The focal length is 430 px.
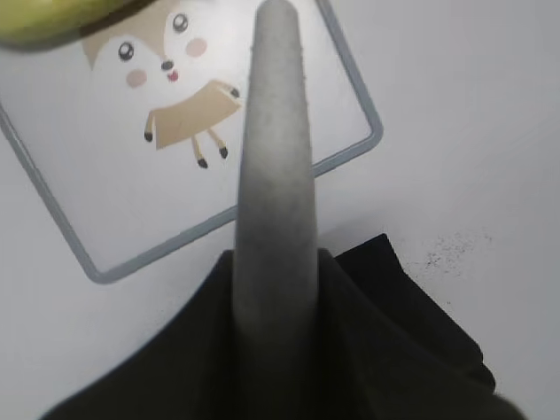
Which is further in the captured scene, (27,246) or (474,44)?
(27,246)

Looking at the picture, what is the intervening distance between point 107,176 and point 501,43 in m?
0.268

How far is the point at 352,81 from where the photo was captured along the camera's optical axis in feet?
0.909

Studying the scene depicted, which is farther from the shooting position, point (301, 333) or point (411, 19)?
point (411, 19)

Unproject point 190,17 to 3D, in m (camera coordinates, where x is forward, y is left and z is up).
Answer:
(0.268, 0.056, 0.120)

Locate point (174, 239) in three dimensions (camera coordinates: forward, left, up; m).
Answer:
(0.298, 0.072, -0.020)

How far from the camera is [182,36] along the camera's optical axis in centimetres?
27.1

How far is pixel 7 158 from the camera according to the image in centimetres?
29.0

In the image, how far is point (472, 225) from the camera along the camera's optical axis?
0.301 m

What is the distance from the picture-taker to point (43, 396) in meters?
0.325

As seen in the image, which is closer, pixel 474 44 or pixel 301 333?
pixel 301 333

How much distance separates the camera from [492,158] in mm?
290

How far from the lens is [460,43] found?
0.898 feet

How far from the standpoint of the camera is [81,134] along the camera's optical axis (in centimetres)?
28.3

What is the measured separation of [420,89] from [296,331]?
23.1cm

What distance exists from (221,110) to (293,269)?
20.7 cm

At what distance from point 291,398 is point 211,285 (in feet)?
0.096

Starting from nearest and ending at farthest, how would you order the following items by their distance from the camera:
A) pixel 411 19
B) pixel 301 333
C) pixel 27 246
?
1. pixel 301 333
2. pixel 411 19
3. pixel 27 246

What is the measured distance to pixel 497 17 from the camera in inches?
10.66

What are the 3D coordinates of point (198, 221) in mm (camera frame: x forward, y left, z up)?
(295, 55, -7)

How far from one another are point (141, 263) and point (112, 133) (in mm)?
90

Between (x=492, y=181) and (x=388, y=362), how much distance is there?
261 millimetres

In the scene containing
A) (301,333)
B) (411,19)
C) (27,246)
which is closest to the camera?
(301,333)
